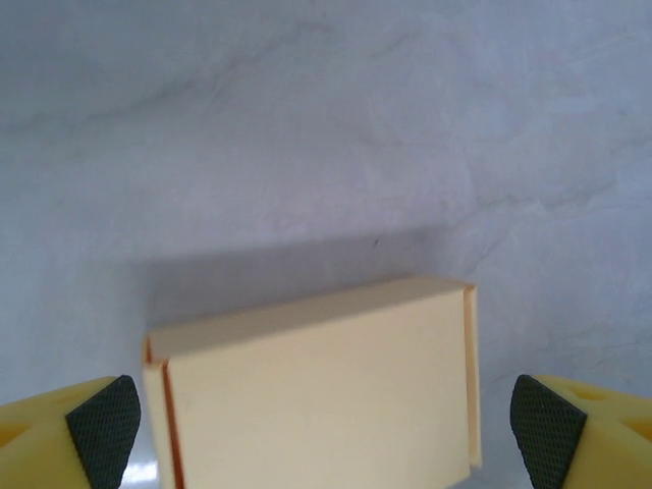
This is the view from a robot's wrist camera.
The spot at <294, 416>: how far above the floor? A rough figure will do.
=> It's 4 cm up.
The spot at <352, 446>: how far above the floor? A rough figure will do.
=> Its height is 4 cm.
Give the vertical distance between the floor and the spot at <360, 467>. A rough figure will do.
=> It's 4 cm up.
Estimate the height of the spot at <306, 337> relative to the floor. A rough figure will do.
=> Its height is 4 cm.
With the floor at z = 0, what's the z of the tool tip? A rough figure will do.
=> I'd estimate 11 cm.
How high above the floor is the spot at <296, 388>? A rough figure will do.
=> It's 4 cm up.
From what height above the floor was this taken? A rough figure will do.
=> It's 19 cm up.
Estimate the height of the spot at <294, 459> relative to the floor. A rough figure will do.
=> Its height is 4 cm.
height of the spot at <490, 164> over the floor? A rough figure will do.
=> It's 0 cm up.
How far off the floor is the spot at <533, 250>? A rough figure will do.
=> It's 0 cm up.
